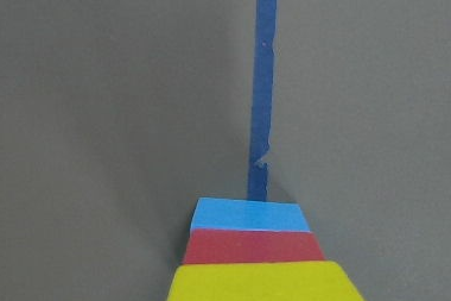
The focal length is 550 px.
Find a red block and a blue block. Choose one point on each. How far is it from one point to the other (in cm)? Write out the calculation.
Red block: at (209, 245), depth ≈ 20.2 cm
Blue block: at (215, 213), depth ≈ 24.7 cm
Gap in the image plane ≈ 0.2 cm
Depth gap = 24.7 - 20.2 = 4.5 cm
Total distance = √(gap in the image plane² + depth gap²) = √(0.2² + 4.5²) = 4.5 cm
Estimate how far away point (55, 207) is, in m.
0.276
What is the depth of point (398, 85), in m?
0.271
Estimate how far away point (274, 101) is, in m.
0.273
